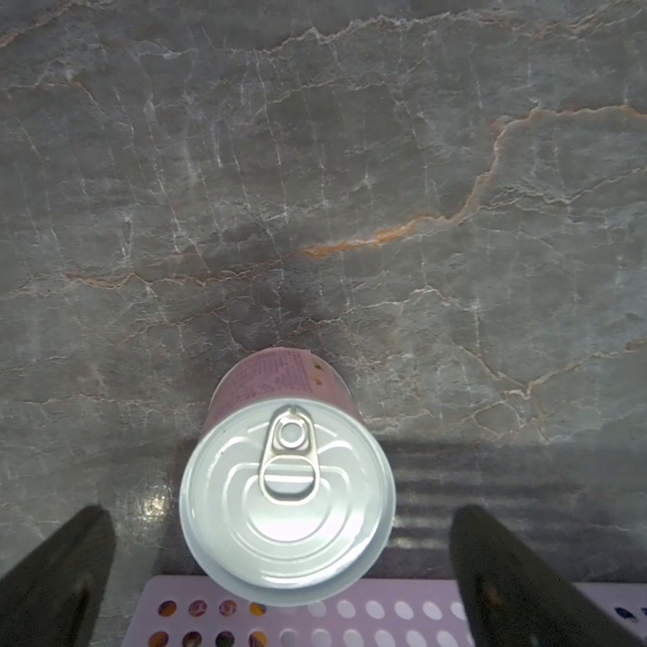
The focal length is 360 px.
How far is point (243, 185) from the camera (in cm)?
16.6
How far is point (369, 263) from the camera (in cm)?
17.4
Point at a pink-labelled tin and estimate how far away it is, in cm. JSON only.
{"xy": [287, 483], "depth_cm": 12.6}
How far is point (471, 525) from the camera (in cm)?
8.5
